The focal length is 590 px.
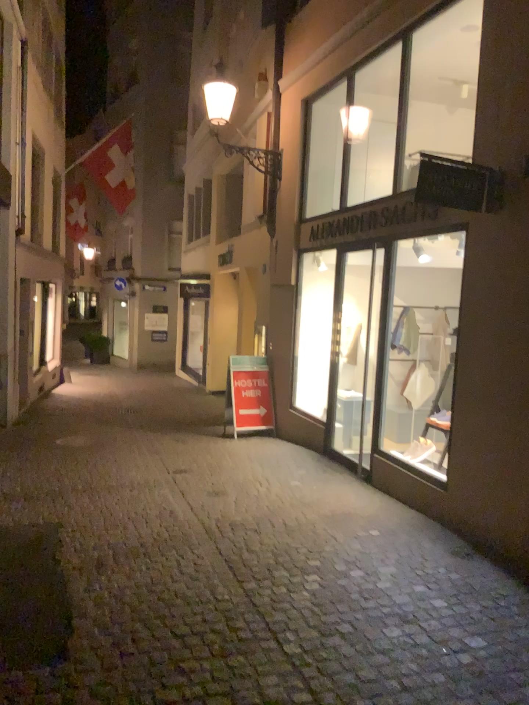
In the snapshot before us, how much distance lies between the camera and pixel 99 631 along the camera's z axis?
9.88 feet

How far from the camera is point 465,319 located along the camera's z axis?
180 inches

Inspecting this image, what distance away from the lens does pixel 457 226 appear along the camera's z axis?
4766 mm

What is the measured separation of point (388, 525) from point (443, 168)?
282 centimetres

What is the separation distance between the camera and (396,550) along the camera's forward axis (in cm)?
426

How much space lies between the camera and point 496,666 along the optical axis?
2.81 meters

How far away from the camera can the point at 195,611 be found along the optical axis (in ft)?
10.7

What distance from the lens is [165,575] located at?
3.71 metres

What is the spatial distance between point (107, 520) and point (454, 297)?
329 centimetres

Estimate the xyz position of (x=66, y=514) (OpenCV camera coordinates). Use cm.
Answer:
(-157, 136, 471)

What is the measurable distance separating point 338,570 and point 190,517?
1.47m

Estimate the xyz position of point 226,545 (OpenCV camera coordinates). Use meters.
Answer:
(-0.27, 1.46, 4.29)

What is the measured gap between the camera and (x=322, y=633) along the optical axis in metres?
3.07

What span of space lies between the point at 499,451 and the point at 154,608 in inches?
103

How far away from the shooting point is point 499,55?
14.1 feet

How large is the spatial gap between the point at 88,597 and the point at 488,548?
109 inches

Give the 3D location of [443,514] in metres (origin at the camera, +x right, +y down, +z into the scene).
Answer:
(1.48, 1.40, 4.84)
